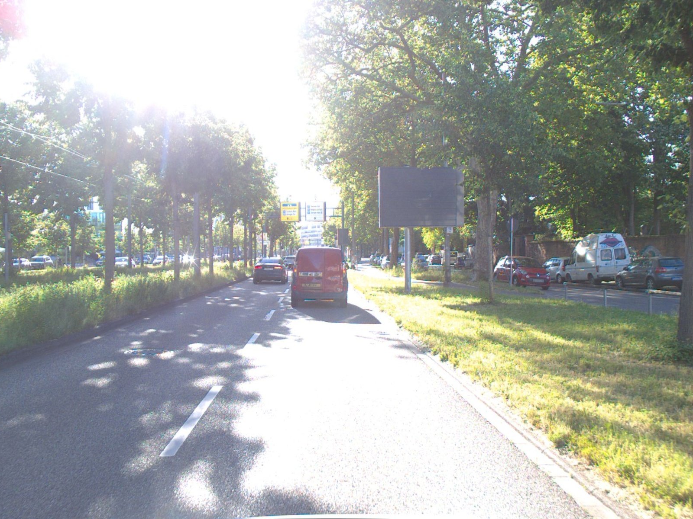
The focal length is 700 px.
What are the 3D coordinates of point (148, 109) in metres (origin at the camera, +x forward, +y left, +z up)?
(19.01, 5.42, 3.92)

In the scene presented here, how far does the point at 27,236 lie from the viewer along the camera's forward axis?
2626 inches

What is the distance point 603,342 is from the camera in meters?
11.8

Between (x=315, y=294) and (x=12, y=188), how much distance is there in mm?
25738

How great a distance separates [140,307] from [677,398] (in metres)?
12.9

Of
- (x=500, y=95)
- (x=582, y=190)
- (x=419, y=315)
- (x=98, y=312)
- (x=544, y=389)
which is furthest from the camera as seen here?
(x=582, y=190)

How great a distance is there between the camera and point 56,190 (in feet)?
152

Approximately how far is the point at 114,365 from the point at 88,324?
3.86m

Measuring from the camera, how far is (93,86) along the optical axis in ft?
56.3

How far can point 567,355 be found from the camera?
34.1ft

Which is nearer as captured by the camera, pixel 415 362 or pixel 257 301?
pixel 415 362

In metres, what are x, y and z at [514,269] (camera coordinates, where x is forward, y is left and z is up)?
(33.27, -7.92, -0.45)

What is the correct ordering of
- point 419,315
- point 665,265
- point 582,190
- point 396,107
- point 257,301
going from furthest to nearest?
point 582,190 > point 396,107 > point 665,265 > point 257,301 > point 419,315

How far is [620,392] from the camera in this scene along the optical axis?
25.1 feet

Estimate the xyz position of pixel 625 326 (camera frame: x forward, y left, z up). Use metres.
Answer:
(13.10, -5.17, -1.19)

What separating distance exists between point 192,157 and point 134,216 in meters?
40.8

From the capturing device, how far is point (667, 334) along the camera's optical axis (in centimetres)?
1000

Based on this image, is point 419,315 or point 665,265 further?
point 665,265

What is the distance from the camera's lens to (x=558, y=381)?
8.11 metres

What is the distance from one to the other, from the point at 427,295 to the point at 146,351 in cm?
1412

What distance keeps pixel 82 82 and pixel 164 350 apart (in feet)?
27.6

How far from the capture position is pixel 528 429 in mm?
6477

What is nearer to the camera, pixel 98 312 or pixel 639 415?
pixel 639 415
